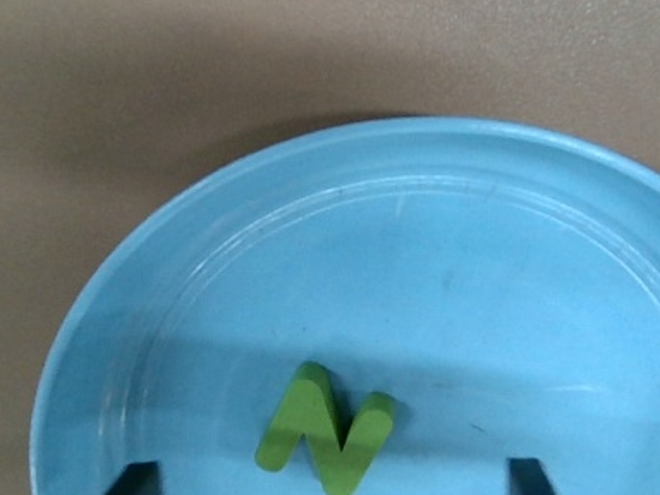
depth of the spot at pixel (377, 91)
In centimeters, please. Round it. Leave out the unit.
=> 16
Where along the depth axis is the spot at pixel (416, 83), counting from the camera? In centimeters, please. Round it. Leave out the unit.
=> 16
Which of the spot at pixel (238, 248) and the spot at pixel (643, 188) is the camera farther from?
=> spot at pixel (238, 248)
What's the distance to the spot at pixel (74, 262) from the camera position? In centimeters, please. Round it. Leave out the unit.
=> 18
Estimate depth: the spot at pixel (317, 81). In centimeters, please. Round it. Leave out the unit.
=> 16
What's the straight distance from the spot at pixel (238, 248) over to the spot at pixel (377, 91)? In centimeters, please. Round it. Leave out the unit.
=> 5
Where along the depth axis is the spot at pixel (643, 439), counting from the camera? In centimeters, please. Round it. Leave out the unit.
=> 18
